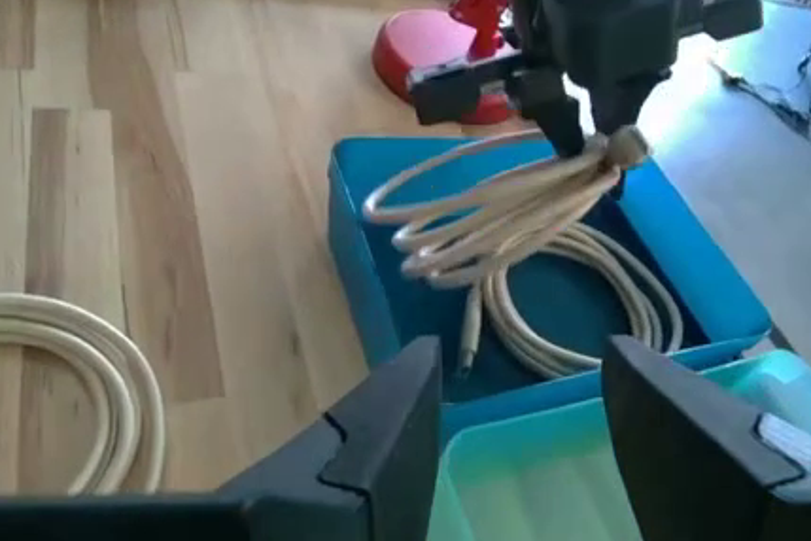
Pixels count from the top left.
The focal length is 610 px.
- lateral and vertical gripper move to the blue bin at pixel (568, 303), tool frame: 57 millimetres right, then 133 millimetres down
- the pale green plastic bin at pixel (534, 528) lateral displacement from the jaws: 21 millimetres right
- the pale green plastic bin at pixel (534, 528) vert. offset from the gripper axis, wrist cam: 195 millimetres down
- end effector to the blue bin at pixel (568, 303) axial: 305 millimetres
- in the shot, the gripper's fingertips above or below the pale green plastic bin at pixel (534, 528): above
